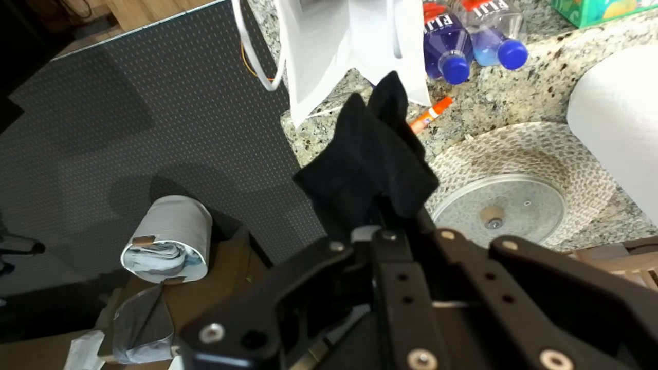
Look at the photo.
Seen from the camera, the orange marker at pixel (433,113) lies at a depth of 55.6 cm.
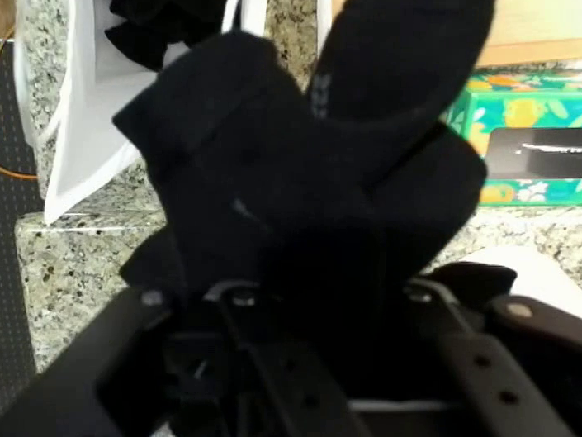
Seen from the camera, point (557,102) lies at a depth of 61.5 cm.
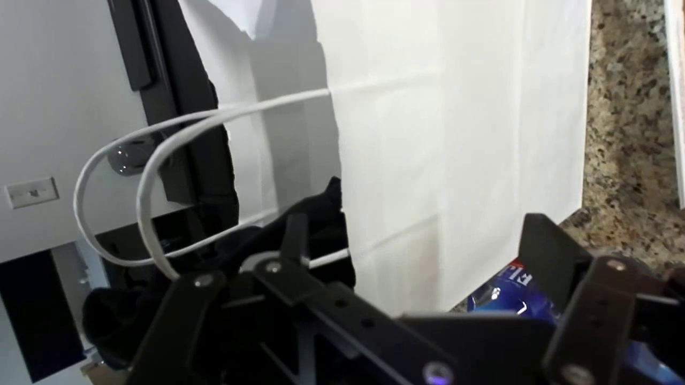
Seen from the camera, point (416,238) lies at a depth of 23.1 cm.
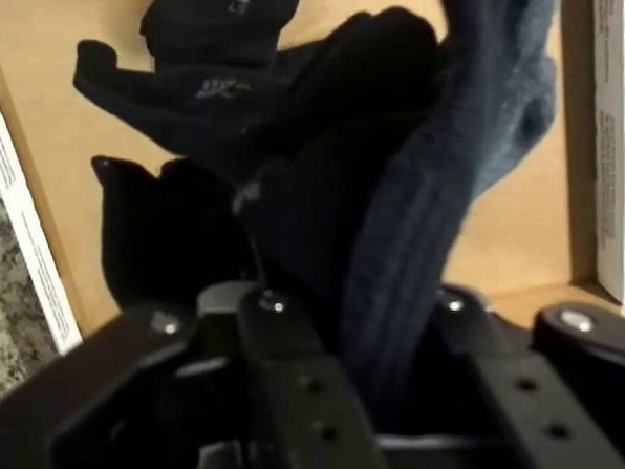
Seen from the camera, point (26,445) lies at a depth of 9.0 cm.
